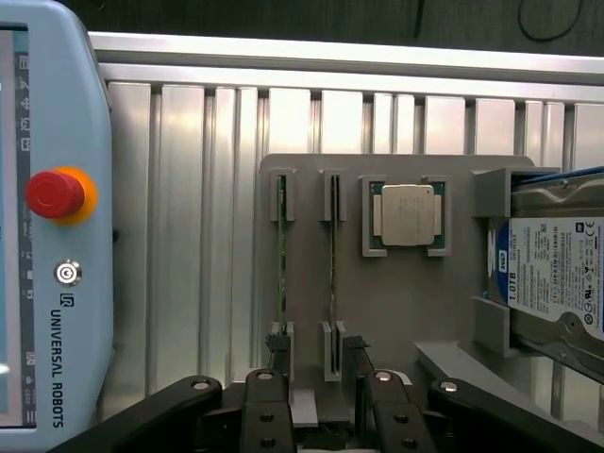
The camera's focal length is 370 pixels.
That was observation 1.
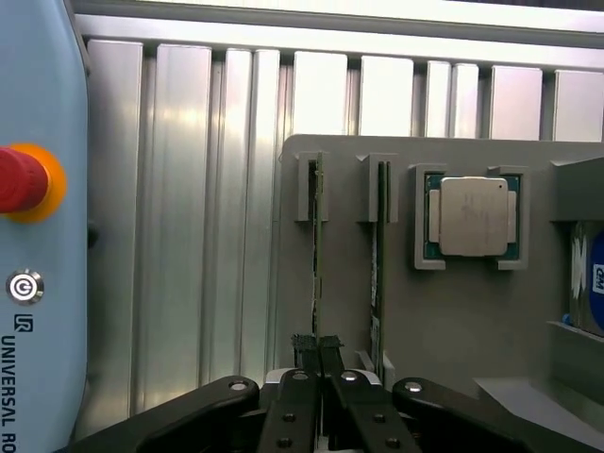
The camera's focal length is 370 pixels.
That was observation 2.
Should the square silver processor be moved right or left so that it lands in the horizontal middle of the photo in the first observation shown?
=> Left.
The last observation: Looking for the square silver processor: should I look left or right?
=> Right.
